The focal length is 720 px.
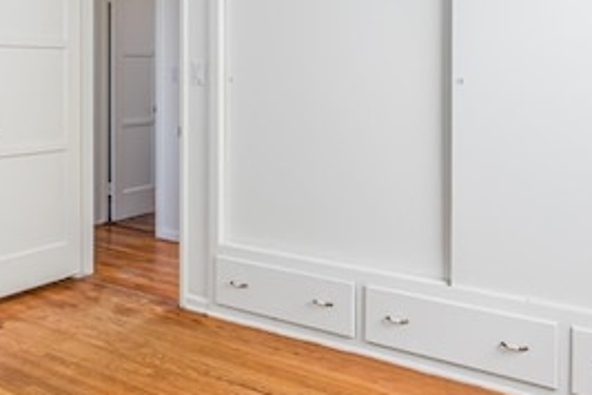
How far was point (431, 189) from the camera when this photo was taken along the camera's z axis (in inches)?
129

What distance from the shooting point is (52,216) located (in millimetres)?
4051

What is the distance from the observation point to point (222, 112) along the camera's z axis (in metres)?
3.68

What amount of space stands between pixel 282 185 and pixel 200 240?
0.58 m

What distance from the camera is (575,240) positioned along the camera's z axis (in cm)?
299

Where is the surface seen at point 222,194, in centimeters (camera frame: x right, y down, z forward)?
(-39, -2, 375)

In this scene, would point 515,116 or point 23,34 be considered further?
point 23,34

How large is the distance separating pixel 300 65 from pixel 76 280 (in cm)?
193

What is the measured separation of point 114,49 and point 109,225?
144 cm

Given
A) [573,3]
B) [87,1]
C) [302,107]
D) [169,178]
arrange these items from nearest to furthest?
1. [573,3]
2. [302,107]
3. [87,1]
4. [169,178]

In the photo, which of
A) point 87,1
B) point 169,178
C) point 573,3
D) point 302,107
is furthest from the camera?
point 169,178

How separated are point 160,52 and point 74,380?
315cm

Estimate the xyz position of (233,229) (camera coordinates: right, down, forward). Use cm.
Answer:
(-33, 16, 378)

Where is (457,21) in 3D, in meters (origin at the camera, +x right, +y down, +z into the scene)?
(0.63, -0.72, 3.04)

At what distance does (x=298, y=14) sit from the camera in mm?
3427

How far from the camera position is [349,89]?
3.37 m

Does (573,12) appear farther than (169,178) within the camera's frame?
No

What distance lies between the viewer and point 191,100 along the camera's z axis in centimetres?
375

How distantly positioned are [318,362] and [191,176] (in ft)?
3.71

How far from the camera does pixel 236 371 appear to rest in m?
3.17

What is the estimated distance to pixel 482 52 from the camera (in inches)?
119

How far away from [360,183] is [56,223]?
1811 mm

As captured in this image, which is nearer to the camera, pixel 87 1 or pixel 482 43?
pixel 482 43
